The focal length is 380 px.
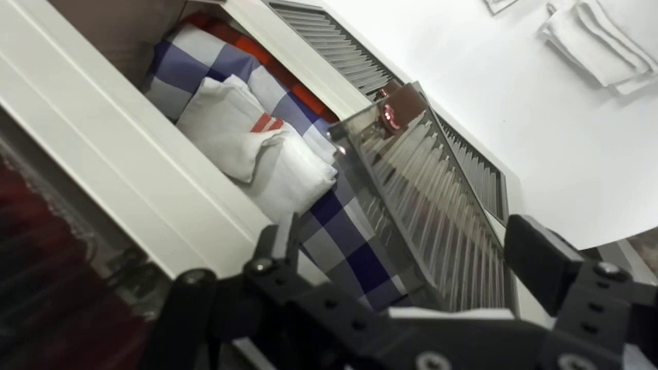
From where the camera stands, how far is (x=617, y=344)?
0.262 ft

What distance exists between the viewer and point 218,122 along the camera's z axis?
1.338ft

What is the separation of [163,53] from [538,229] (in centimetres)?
38.5

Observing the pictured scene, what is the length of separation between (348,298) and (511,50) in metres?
0.597

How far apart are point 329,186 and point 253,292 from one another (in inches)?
11.84

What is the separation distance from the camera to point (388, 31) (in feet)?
2.078

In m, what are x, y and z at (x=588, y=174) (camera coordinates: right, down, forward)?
(0.402, -0.017, 0.587)

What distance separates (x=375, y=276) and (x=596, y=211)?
428mm

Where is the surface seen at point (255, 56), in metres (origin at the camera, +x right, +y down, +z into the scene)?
(-0.080, -0.140, 0.409)

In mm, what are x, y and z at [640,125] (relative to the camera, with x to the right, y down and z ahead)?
(444, -87, 540)

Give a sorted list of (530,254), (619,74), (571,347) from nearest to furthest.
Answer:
(571,347), (530,254), (619,74)

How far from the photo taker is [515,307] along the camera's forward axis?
1.010ft

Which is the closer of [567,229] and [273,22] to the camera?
[273,22]

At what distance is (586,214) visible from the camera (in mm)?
606

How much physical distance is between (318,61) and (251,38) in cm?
7.5

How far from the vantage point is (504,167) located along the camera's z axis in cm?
61.4

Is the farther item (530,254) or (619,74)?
(619,74)

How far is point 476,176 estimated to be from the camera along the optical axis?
501 mm

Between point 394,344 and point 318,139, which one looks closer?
point 394,344

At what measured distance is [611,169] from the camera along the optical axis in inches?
22.53

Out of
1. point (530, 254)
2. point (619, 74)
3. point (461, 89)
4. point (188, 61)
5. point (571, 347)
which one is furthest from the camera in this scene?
point (461, 89)

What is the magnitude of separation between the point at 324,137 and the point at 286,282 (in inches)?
11.89

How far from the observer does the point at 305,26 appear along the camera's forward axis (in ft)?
1.611
